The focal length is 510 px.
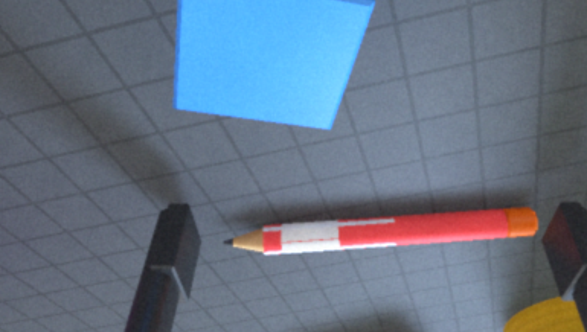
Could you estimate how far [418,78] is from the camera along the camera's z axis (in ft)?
0.36

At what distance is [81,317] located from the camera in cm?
20.1

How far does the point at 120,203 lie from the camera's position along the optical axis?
147 millimetres

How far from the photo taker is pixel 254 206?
14.8cm

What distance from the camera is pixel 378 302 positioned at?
197mm
